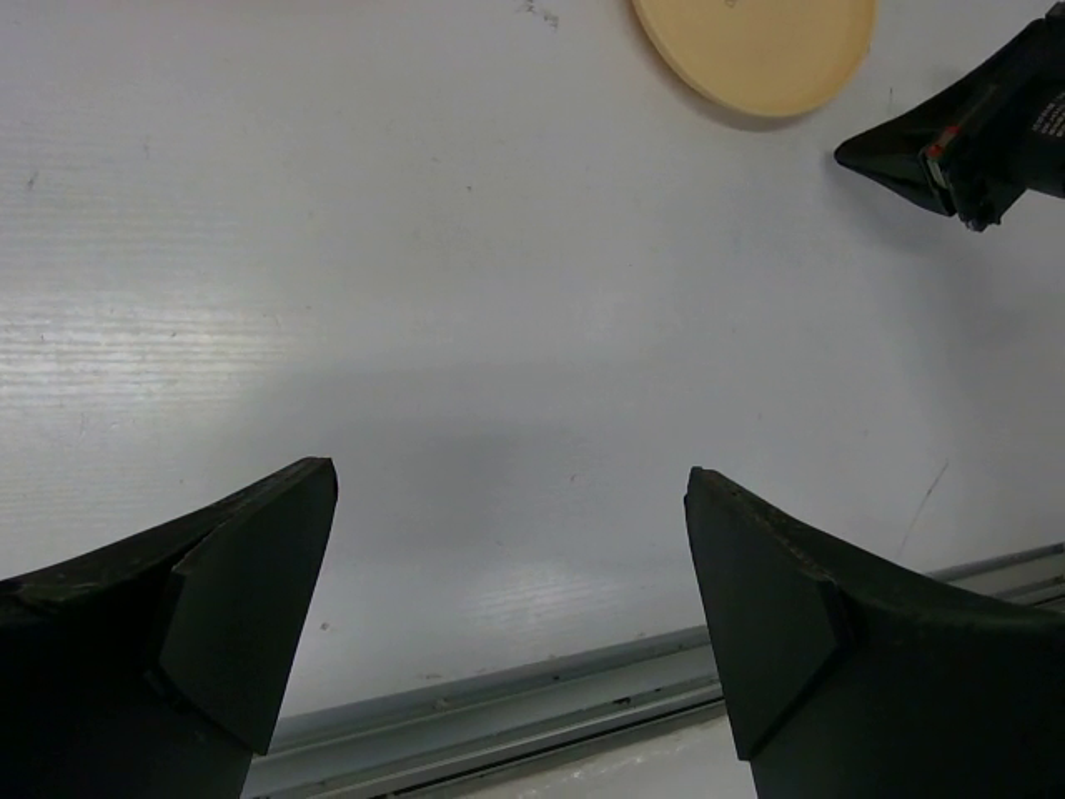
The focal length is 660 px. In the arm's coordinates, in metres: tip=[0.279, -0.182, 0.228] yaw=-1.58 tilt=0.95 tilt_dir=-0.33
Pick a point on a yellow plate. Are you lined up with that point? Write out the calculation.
Yellow plate: pixel (759, 57)
Spot straight below the gripper: (361, 438)
Error right in the image ≈ 0.257 m
Error up in the image ≈ 0.252 m
Image right, in the arm's axes = (cos(yaw), sin(yaw)) = (cos(-1.58), sin(-1.58)) = (-0.009, -1.000)
Image up, in the arm's axes = (-sin(yaw), cos(yaw)) = (1.000, -0.009)
Move = error right * image right + error up * image up = 0.257 * (-0.009, -1.000) + 0.252 * (1.000, -0.009) = (0.250, -0.259) m
Goal = tip + move = (0.279, -0.182) + (0.250, -0.259) = (0.529, -0.441) m
Distance to move = sqrt(0.250^2 + (-0.259)^2) = 0.360 m
Lined up (within 0.02 m)? 0.360 >= 0.02, so no
